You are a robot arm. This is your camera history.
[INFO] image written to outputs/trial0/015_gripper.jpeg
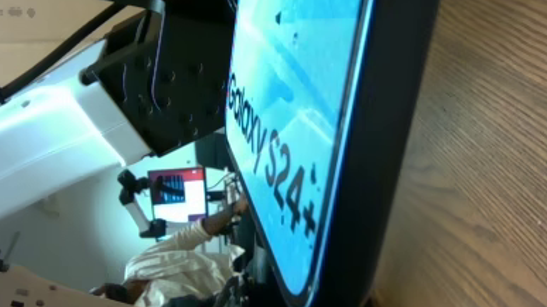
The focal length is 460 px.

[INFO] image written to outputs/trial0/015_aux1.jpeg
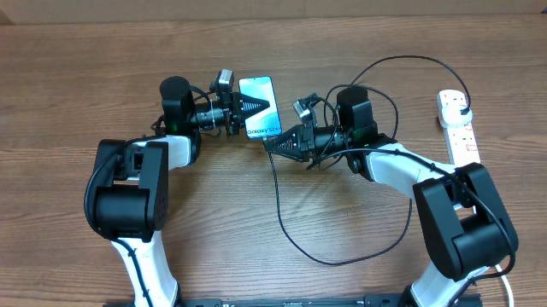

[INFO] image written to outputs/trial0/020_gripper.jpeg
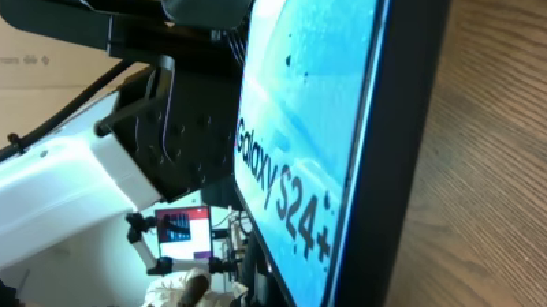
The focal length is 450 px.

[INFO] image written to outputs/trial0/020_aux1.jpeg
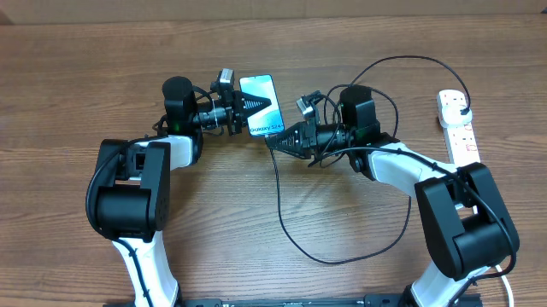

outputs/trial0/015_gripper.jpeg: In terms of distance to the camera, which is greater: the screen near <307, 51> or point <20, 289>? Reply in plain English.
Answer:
Measured from the camera, the farther of the screen near <307, 51> and point <20, 289> is point <20, 289>.
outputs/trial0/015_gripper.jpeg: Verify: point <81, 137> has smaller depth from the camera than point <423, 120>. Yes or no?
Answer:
Yes
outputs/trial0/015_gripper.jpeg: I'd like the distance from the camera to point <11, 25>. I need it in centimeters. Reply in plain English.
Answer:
Point <11, 25> appears at a camera distance of 77.8 centimeters.
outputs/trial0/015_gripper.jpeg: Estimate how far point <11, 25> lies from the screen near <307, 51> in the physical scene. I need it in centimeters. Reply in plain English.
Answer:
The direct distance between the screen near <307, 51> and point <11, 25> works out to 87.3 centimeters.
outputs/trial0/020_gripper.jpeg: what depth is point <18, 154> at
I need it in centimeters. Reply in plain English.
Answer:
From where the picture was taken, point <18, 154> is about 26.3 centimeters away.
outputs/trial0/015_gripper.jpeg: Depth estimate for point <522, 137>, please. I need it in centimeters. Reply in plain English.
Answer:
The camera sees point <522, 137> at a depth of 22.9 centimeters.
